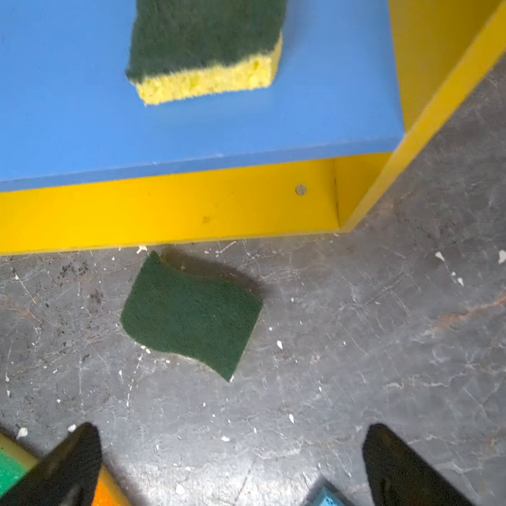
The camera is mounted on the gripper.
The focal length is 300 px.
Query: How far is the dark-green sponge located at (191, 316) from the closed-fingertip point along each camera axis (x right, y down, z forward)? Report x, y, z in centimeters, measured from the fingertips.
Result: (-3.4, -1.1, 15.6)
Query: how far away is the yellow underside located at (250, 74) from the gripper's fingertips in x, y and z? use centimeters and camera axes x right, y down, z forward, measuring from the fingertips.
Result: (0.9, -13.1, 4.0)
